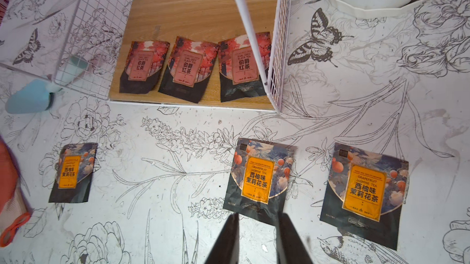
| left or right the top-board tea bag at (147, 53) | Left. |
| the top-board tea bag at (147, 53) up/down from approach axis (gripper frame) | Up 1.7in. |
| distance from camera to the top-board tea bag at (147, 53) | 12.0in. |
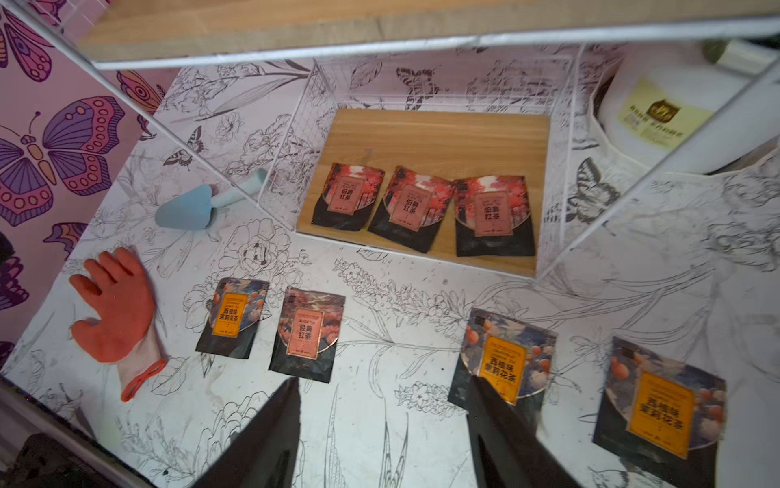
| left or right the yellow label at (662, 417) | Right. |
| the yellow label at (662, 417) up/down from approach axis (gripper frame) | Down 5.5in. |
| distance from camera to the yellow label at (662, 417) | 9.0in. |
